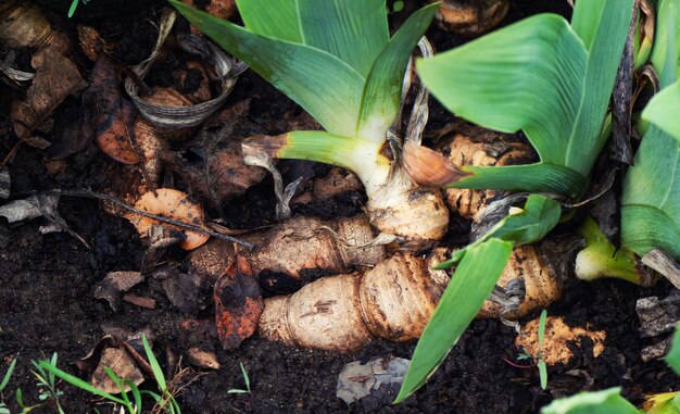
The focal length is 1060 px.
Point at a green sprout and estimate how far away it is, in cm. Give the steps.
Position in the image: (538, 354)
Endpoints: (541, 387), (543, 310)
Apparent span = sqrt((543 - 541)^2 + (387 - 310)^2) = 77 px
Real span: about 3.7 cm
Distance = focal length * real span / apparent span = 1060 * 3.7 / 77 = 50.9 cm
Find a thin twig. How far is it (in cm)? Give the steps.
Position in the image: (149, 214)
Endpoints: (45, 192), (253, 247)
Apparent span = sqrt((253 - 45)^2 + (247 - 192)^2) = 215 px
Real span: about 11.2 cm
Distance = focal length * real span / apparent span = 1060 * 11.2 / 215 = 55.2 cm
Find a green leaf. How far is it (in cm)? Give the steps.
Position in the image: (515, 82)
Endpoints: (419, 71), (582, 88)
Apparent span = sqrt((582 - 419)^2 + (88 - 71)^2) = 164 px
Real span: about 6.3 cm
Distance = focal length * real span / apparent span = 1060 * 6.3 / 164 = 40.7 cm
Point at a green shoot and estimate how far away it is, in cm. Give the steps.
Position in the image: (475, 284)
Endpoints: (394, 401), (540, 197)
Apparent span = sqrt((540 - 394)^2 + (401 - 197)^2) = 251 px
Real span: about 9.9 cm
Distance = focal length * real span / apparent span = 1060 * 9.9 / 251 = 41.8 cm
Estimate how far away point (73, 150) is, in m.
0.561
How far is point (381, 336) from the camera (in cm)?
52.9
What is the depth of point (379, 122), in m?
0.510
